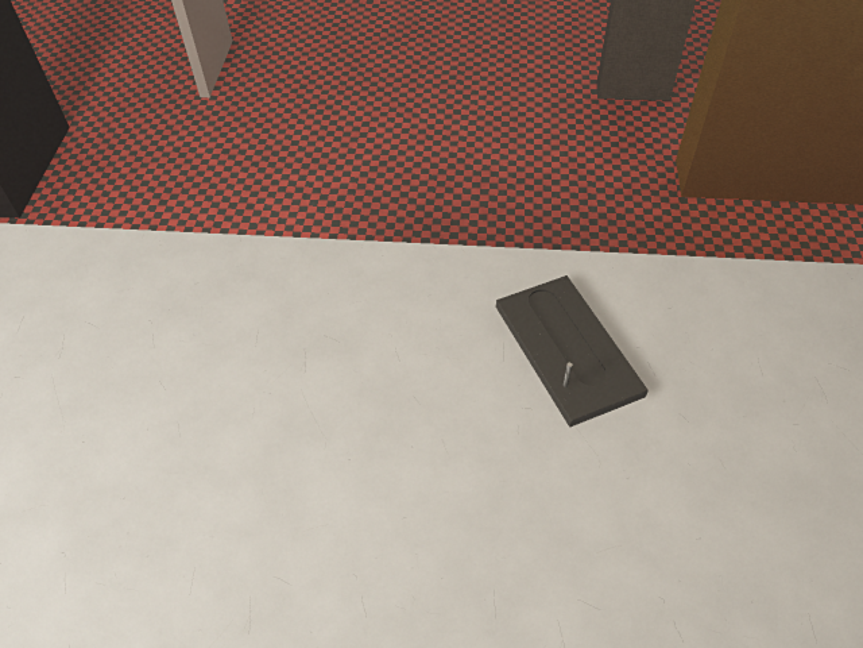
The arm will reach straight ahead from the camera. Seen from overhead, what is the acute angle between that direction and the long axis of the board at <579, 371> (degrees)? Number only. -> 22
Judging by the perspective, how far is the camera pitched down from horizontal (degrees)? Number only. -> 52
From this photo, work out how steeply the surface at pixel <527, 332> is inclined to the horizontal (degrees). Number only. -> 1
